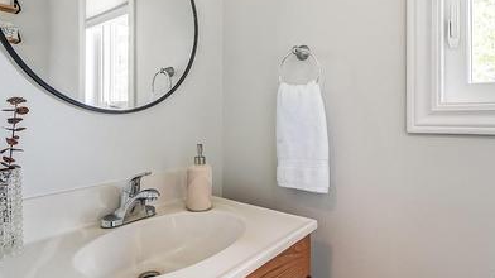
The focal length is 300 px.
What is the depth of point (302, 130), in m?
1.005
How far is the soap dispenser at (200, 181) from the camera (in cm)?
98.8
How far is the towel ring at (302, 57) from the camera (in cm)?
105.3
